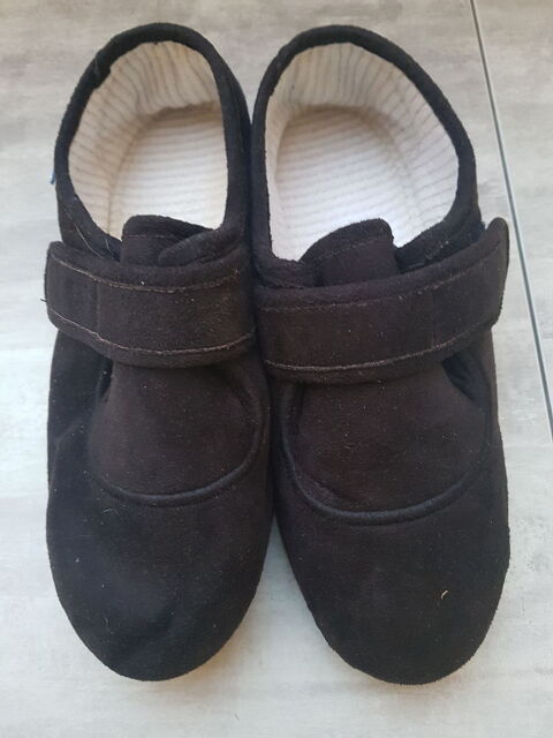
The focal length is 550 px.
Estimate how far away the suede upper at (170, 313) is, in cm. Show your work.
Edges: (157, 24), (157, 680)
Actual span ≈ 27.2 cm
Apparent span = 680 - 24 = 656 px
Distance from the camera = focal length × actual span / apparent span = 550 × 27.2 / 656 = 22.8 cm
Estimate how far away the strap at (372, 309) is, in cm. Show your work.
Edges: (263, 350), (506, 280)
Actual span ≈ 10.0 cm
Apparent span = √((506 - 263)² + (350 - 280)²) = 253 px
Distance from the camera = focal length × actual span / apparent span = 550 × 10.0 / 253 = 21.7 cm
